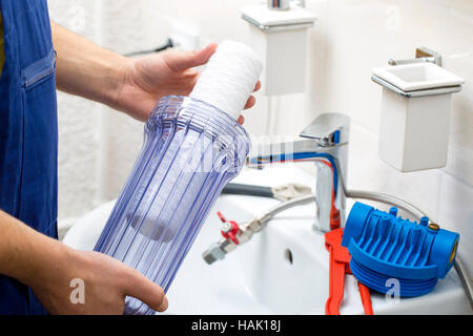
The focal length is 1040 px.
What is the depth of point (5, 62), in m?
1.060
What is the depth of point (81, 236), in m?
1.362
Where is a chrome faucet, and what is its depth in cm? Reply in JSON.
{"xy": [326, 162], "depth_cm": 130.8}
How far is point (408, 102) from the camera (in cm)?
114.9
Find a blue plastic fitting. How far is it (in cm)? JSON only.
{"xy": [397, 250], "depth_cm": 119.4}
